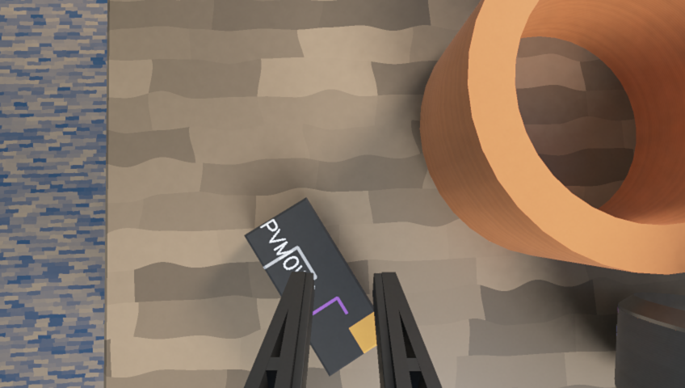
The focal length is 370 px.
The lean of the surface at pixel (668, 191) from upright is 0 degrees.
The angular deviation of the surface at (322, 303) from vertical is 90 degrees.
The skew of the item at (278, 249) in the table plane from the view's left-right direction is 58 degrees.
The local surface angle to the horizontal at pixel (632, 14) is 90 degrees.
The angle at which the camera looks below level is 85 degrees.
